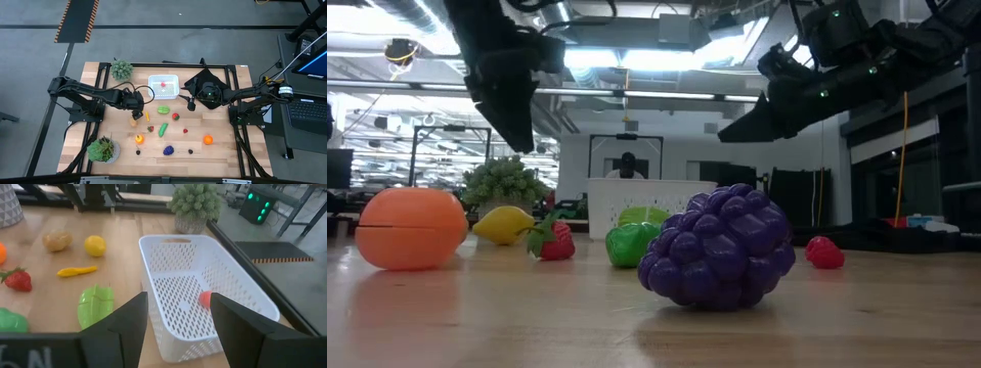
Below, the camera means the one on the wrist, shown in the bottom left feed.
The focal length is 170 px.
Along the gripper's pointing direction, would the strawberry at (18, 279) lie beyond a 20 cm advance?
no
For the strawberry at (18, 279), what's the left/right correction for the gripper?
left: 23.3 cm
